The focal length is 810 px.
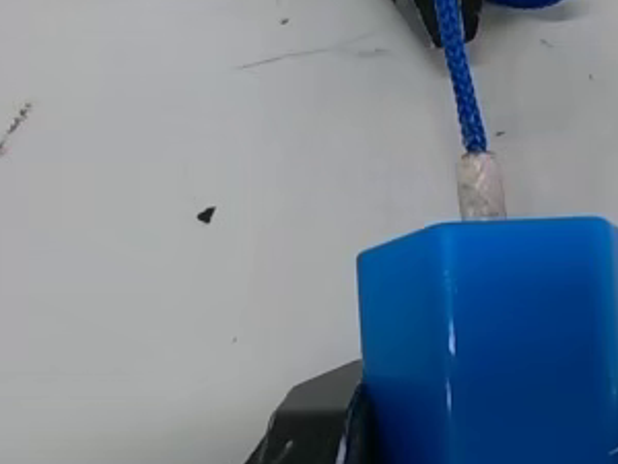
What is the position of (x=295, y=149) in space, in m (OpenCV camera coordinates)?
(-0.002, -0.011, 0.117)

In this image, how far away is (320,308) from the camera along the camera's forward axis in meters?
0.108

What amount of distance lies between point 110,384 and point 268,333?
0.022m

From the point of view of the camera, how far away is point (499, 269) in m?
0.079

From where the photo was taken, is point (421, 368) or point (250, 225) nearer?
point (421, 368)

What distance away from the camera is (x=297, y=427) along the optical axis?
75 mm

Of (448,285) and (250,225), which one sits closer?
(448,285)

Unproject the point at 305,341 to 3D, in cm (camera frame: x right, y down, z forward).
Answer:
(0.0, 1.4, 10.7)

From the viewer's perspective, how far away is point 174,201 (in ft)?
0.386

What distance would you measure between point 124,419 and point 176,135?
0.134 feet

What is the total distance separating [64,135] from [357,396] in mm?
65

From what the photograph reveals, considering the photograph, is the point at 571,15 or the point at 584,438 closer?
the point at 584,438

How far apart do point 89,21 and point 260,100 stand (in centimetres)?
3.0

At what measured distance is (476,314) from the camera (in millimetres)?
78

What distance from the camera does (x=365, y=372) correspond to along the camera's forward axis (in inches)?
3.55

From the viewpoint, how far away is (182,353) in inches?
4.32

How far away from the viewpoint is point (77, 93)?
0.127 metres
